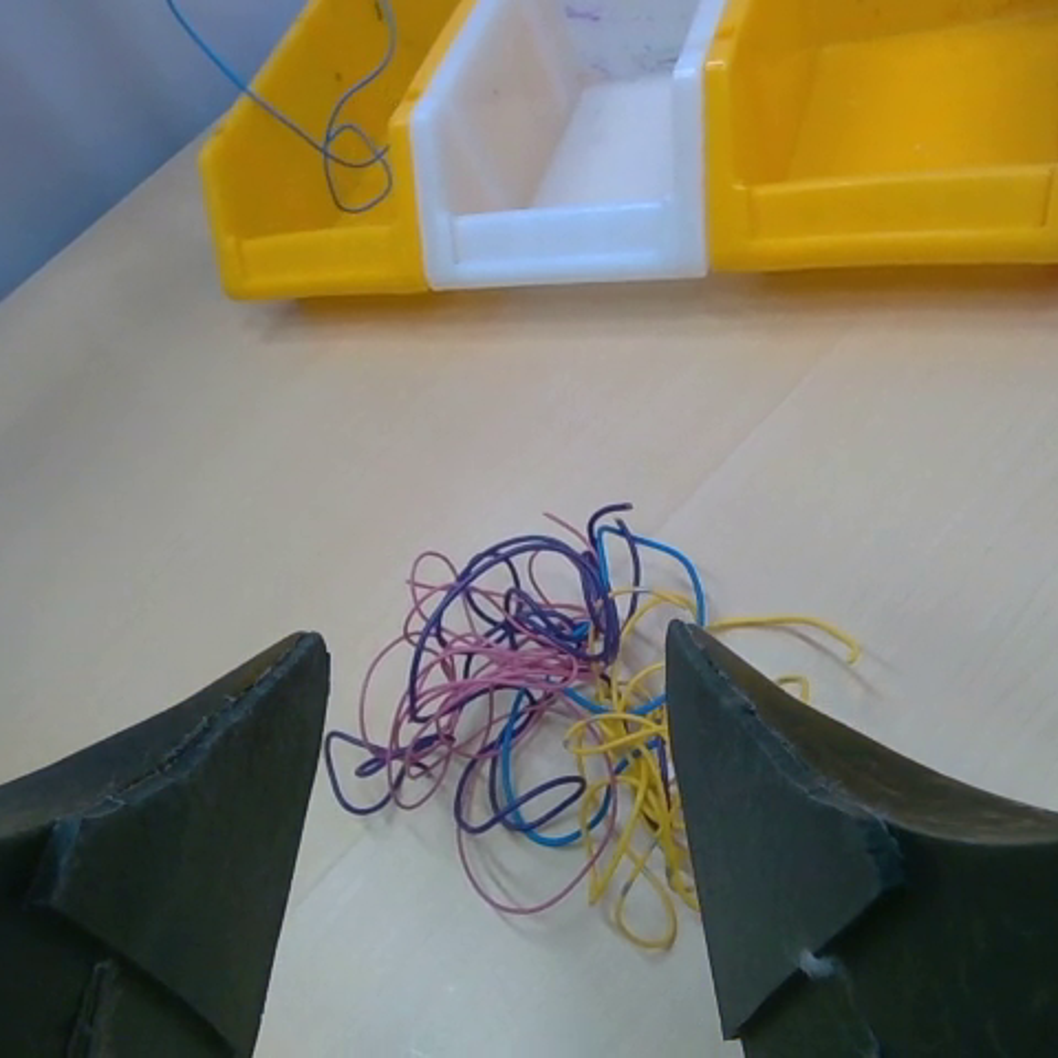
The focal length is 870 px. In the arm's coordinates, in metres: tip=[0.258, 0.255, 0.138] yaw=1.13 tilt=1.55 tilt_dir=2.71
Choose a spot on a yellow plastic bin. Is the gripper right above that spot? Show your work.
Yellow plastic bin: pixel (895, 131)
Where the gripper would land: (658, 856)
Offset right in the picture ≈ 0.131 m
Offset up in the picture ≈ 0.265 m
Picture right, in the arm's axes = (cos(yaw), sin(yaw)) = (cos(1.13), sin(1.13)) = (0.427, 0.904)
Picture up, in the arm's axes = (-sin(yaw), cos(yaw)) = (-0.904, 0.427)
Move = offset right * picture right + offset up * picture up = 0.131 * (0.427, 0.904) + 0.265 * (-0.904, 0.427) = (-0.184, 0.232) m
New position = tip + move = (0.258, 0.255) + (-0.184, 0.232) = (0.074, 0.487) m
Length of the move = sqrt((-0.184)^2 + 0.232^2) = 0.296 m
Lined up (within 0.02 m)? 0.296 >= 0.02, so no
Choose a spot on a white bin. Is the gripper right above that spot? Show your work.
White bin: pixel (556, 120)
Where the gripper would land: (658, 856)
Offset right in the picture ≈ -0.006 m
Offset up in the picture ≈ 0.349 m
Picture right, in the arm's axes = (cos(yaw), sin(yaw)) = (cos(1.13), sin(1.13)) = (0.427, 0.904)
Picture up, in the arm's axes = (-sin(yaw), cos(yaw)) = (-0.904, 0.427)
Move = offset right * picture right + offset up * picture up = -0.006 * (0.427, 0.904) + 0.349 * (-0.904, 0.427) = (-0.318, 0.144) m
New position = tip + move = (0.258, 0.255) + (-0.318, 0.144) = (-0.060, 0.399) m
Length of the move = sqrt((-0.318)^2 + 0.144^2) = 0.349 m
Lined up (within 0.02 m)? 0.349 >= 0.02, so no
